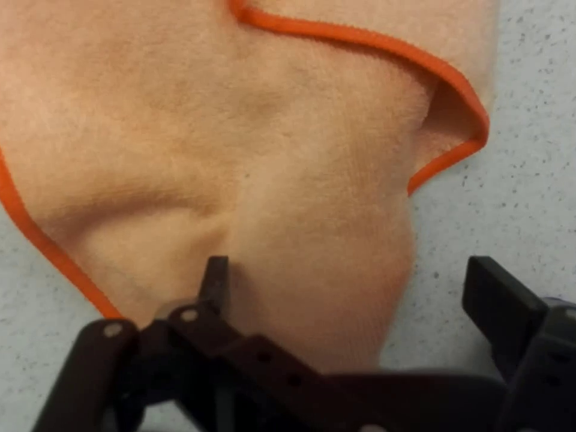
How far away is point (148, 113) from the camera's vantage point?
0.521 feet

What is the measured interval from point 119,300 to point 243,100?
94mm

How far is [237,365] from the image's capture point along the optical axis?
89 mm

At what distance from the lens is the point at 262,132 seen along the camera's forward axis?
0.163 m

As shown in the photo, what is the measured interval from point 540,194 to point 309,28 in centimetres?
13.8

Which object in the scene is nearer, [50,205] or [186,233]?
[50,205]

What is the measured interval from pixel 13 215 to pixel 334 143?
10.8cm

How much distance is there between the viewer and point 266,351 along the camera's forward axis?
0.093m

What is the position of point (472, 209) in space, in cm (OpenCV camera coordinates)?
(8.4, -0.3, 20.9)

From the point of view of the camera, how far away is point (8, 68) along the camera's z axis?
0.144 meters

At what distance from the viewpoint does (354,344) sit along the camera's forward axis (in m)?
0.168

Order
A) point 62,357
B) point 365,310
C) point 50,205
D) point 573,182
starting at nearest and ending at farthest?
1. point 50,205
2. point 365,310
3. point 62,357
4. point 573,182

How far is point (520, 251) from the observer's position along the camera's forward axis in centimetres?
22.2

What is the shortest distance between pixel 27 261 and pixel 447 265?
7.32 inches

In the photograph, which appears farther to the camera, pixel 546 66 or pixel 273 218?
pixel 546 66

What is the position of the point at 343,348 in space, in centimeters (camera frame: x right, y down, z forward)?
(2.1, 5.0, 16.9)

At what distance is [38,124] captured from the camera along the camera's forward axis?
0.467 ft

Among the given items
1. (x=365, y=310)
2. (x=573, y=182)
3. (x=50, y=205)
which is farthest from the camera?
(x=573, y=182)

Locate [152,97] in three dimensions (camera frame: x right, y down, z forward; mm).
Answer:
(-49, -43, 157)

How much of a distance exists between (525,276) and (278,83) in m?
0.161

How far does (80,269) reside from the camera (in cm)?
16.7

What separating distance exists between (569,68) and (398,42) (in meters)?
0.099

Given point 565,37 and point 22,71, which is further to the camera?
point 565,37
